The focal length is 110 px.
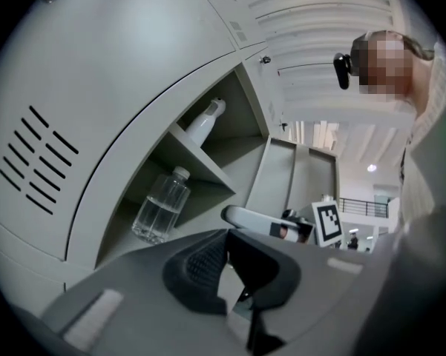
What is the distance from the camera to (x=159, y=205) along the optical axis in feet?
0.703

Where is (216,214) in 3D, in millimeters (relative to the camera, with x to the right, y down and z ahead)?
(-18, 110, 330)

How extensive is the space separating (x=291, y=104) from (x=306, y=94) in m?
0.242

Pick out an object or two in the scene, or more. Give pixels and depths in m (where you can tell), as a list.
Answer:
- white spray bottle (200, 124): 0.255 m
- clear water bottle (160, 206)

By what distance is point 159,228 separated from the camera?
0.210 m

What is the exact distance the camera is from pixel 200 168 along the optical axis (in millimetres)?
267

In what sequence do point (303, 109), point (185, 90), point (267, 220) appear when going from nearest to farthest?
point (185, 90)
point (267, 220)
point (303, 109)

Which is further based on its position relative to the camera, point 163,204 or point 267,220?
point 163,204

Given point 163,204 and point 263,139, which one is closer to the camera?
point 163,204

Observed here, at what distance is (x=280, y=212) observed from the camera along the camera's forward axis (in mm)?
261

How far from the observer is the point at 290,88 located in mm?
1091

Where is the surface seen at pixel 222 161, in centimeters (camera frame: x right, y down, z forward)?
(-0.3, -6.8, 43.9)

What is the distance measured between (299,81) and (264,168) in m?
1.586

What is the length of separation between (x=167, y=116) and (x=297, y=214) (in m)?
0.240

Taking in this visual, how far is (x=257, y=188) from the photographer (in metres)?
0.307

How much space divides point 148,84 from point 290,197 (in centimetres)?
34.1

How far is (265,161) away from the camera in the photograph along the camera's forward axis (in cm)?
33.6

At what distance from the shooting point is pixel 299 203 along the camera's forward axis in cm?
24.9
